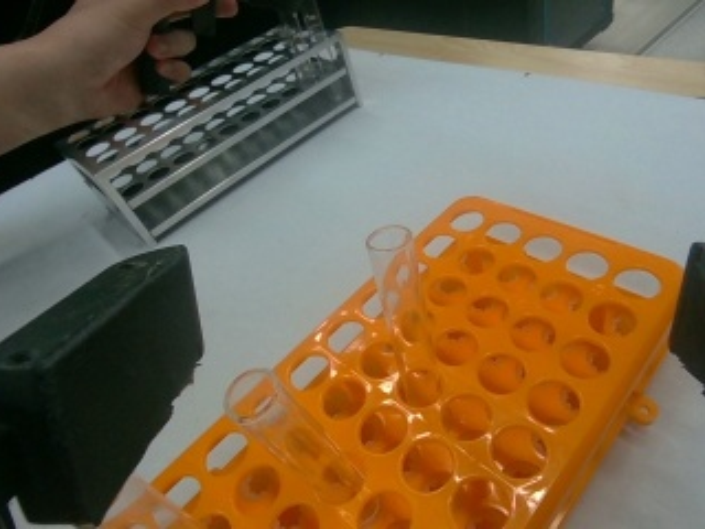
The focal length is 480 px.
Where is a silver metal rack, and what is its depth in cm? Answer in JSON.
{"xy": [161, 157], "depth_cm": 37.7}
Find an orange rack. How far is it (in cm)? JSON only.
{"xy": [551, 300], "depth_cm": 20.9}
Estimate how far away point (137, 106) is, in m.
0.400
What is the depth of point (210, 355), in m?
0.290
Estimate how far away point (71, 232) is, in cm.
42.9
